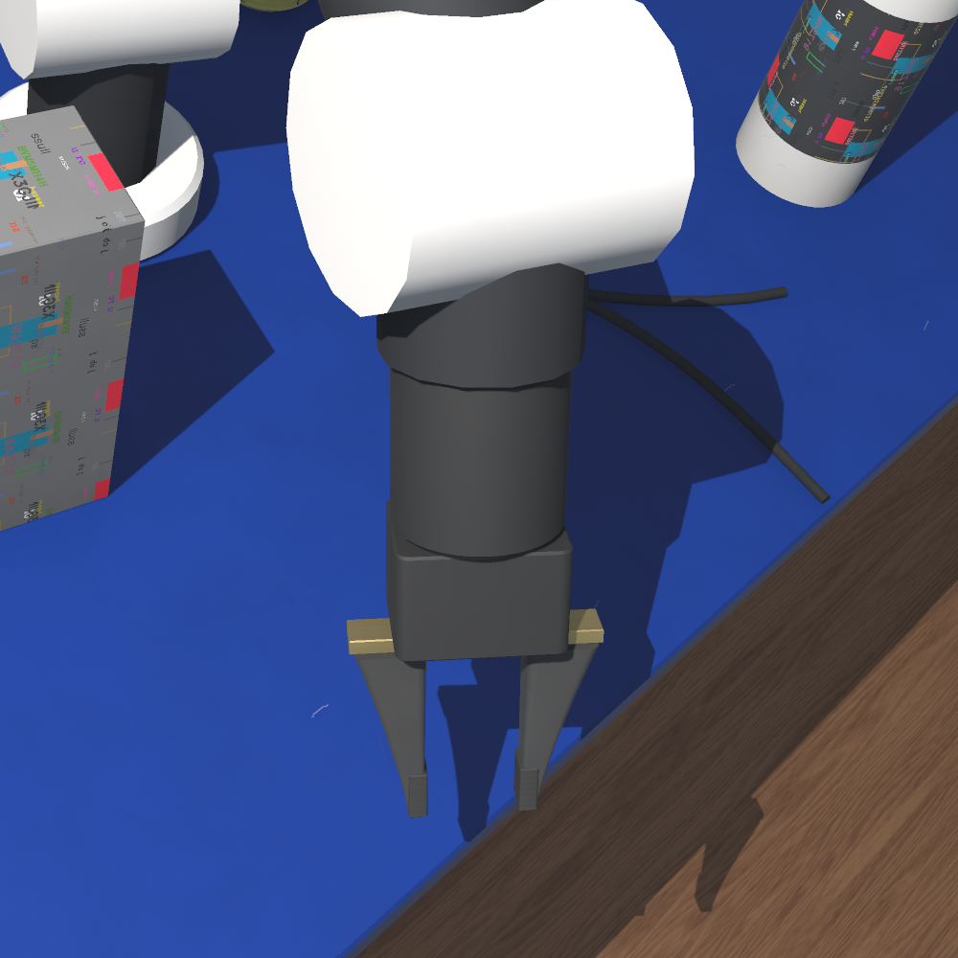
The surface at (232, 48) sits 1063 millimetres from the camera.
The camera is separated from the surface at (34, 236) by 669 millimetres.
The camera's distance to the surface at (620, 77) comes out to 529 millimetres.
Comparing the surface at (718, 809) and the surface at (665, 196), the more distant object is the surface at (718, 809).
